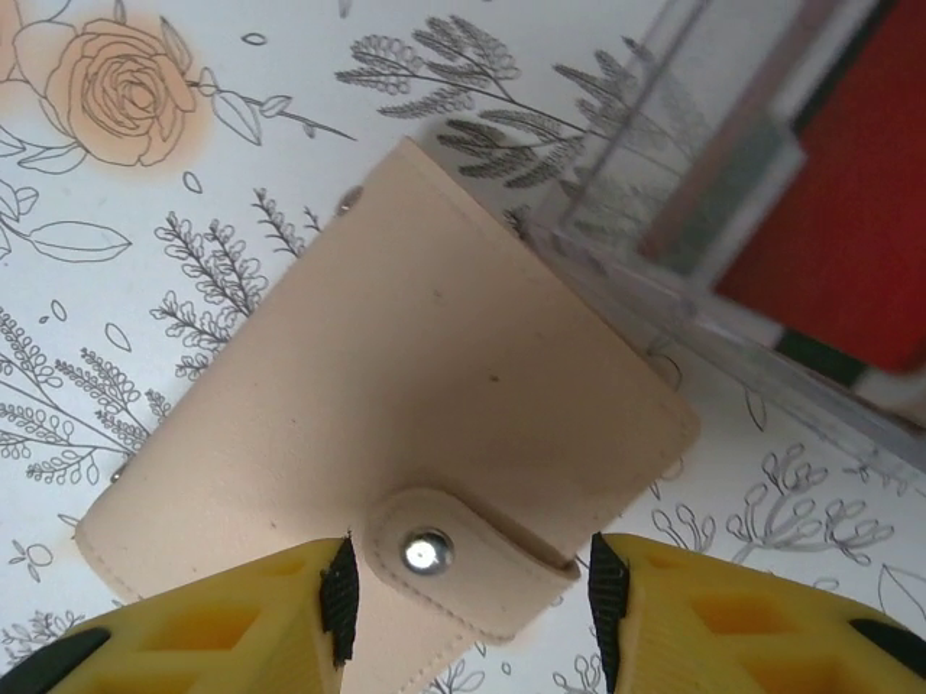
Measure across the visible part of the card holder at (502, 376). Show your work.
Real size: about 7.9 cm
Opposite edges: (232, 340), (546, 605)
Size in pixels = sqrt((546 - 232)^2 + (605 - 340)^2) = 411 px
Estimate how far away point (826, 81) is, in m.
0.08
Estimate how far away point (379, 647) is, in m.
0.13
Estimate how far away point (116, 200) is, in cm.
11.3
